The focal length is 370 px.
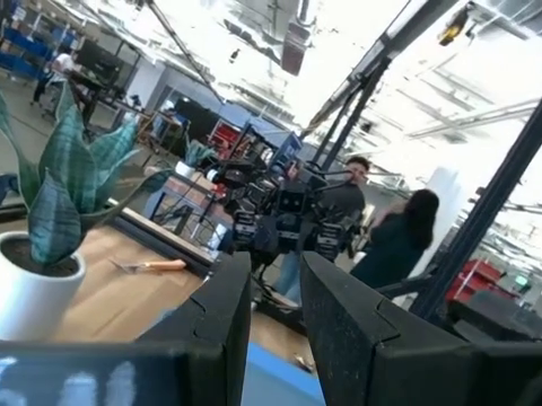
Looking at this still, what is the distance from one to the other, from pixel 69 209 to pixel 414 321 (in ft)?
1.084

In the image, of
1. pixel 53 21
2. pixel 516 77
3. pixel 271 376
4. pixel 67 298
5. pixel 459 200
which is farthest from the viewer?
pixel 53 21

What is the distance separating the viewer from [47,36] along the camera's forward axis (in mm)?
4333

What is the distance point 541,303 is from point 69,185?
5156mm

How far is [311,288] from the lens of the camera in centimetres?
9.1

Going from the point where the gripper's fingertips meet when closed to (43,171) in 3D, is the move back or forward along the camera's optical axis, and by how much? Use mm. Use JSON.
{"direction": "forward", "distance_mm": 204}

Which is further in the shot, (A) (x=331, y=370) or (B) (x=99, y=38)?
(B) (x=99, y=38)

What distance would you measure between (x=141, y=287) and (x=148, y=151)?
14.504 ft

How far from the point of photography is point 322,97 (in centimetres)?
475.7

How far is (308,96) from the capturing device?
4756mm

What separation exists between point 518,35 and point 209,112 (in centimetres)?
331.6

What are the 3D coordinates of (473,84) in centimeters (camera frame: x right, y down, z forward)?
(170.8, -100.8, 320.1)

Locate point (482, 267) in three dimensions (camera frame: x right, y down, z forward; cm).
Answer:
(248.1, 76.6, 444.2)

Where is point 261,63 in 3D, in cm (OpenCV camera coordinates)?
(-13.2, -178.9, 470.4)

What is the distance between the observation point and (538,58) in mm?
2582

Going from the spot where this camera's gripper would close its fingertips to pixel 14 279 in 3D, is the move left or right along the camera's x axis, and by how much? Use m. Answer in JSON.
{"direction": "left", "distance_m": 0.243}

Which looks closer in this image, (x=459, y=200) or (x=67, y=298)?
(x=67, y=298)

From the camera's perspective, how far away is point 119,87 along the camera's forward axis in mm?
4656

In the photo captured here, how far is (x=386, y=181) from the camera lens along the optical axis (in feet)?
15.258

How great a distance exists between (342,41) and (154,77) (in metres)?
2.451

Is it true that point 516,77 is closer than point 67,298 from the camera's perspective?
No

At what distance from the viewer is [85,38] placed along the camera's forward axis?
4483mm

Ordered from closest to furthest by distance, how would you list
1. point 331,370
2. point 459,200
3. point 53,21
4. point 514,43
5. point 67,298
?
1. point 331,370
2. point 67,298
3. point 514,43
4. point 459,200
5. point 53,21

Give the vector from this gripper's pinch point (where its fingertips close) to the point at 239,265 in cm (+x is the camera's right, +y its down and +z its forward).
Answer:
(-1.1, -0.4, -1.6)

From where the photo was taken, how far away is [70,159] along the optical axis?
11.95 inches

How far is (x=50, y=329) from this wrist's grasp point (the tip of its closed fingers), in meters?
0.365

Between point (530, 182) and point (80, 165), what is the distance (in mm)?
4633
